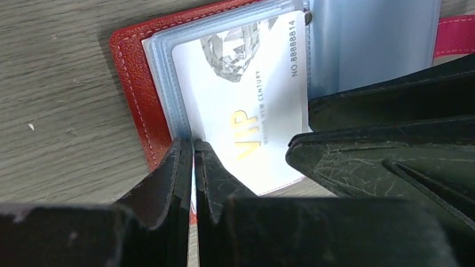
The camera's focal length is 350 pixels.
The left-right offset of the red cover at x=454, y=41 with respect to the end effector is 5.3 inches right.
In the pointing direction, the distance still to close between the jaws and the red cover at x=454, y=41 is 2.2 inches.
